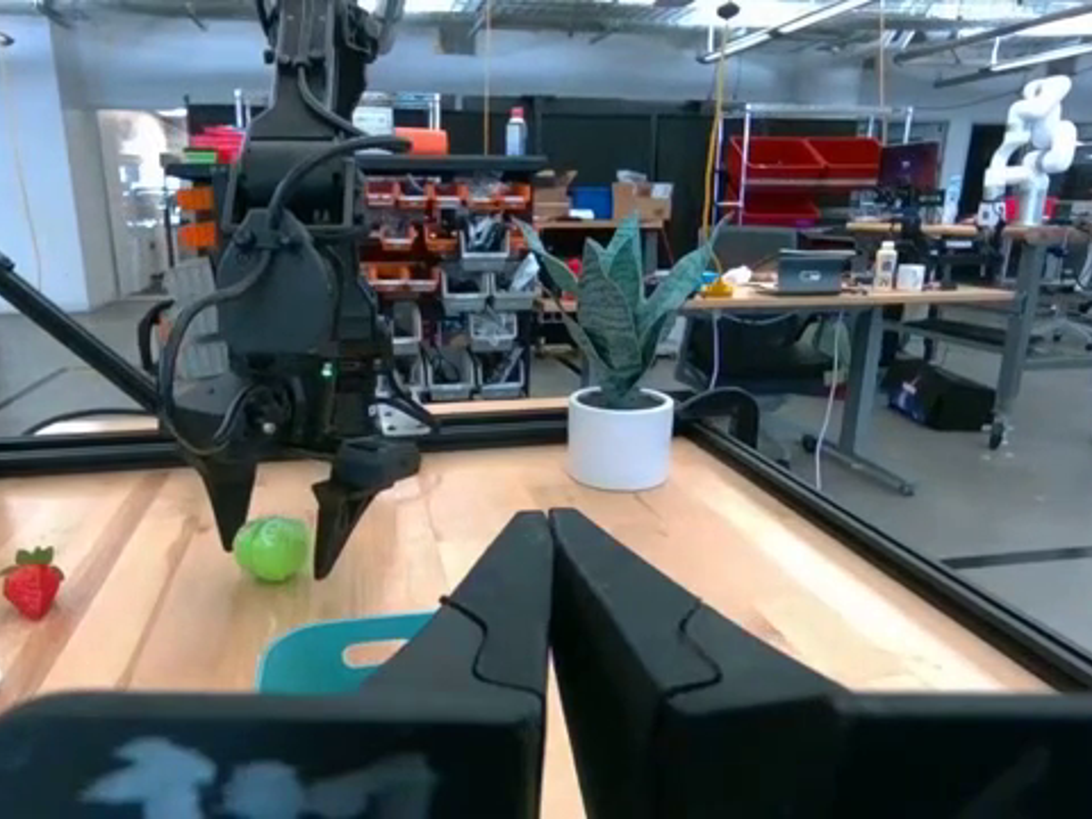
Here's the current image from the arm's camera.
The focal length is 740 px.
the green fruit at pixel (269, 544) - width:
5cm
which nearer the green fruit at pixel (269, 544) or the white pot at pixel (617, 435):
The green fruit
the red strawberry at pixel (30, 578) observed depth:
47cm
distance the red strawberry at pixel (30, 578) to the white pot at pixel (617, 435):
46cm
